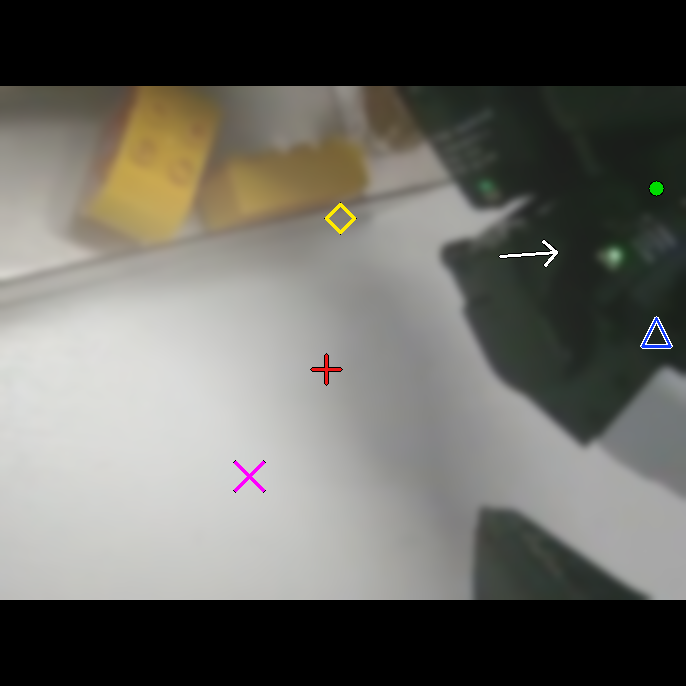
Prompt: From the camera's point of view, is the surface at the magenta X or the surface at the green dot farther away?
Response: surface at the magenta X

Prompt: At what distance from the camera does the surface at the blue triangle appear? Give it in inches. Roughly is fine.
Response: 13

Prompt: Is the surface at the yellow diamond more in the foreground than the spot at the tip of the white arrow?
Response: No

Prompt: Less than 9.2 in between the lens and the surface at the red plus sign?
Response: No

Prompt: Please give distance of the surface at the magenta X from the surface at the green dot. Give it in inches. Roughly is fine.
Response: 8

